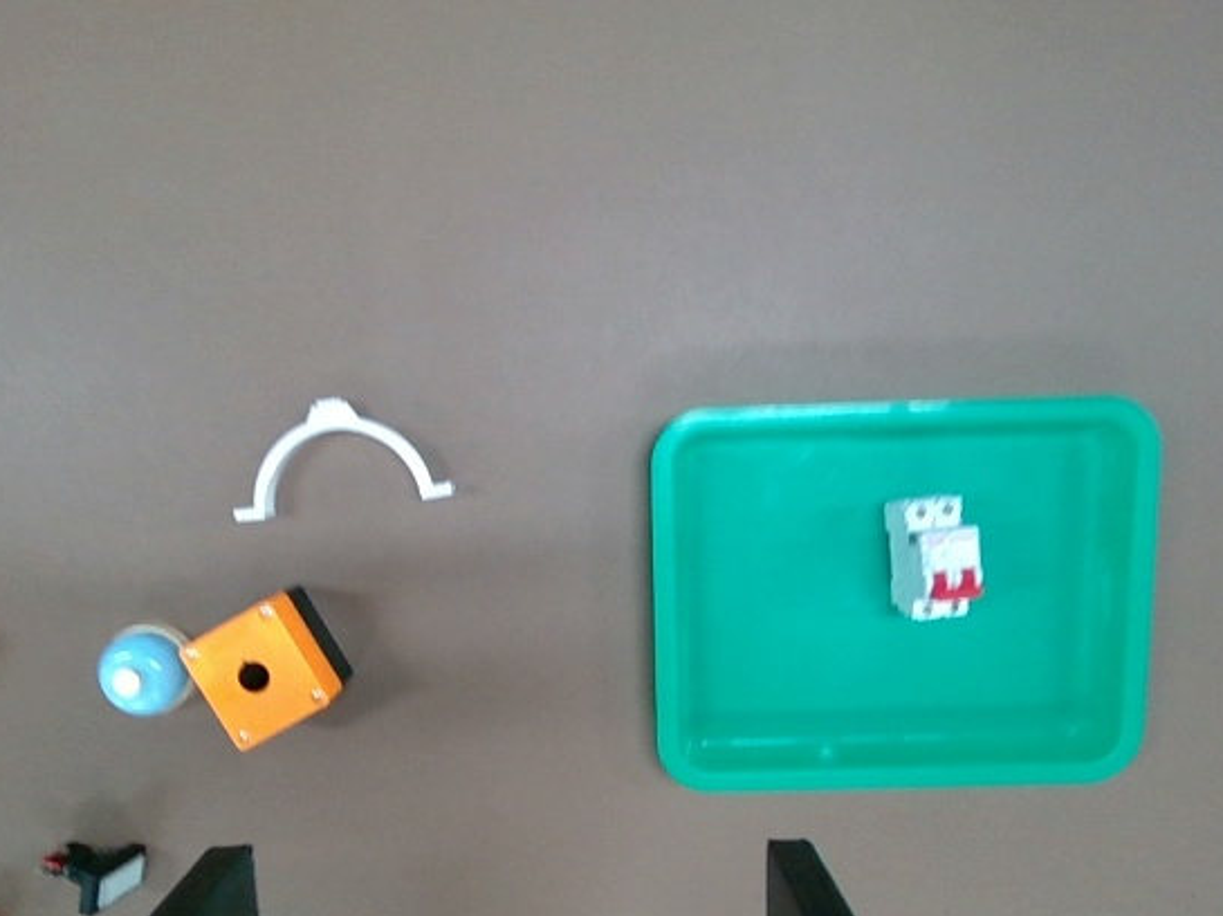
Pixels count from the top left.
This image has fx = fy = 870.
1. width check, the green tray seen at column 799, row 683 vs 40 cm: is it wider
No
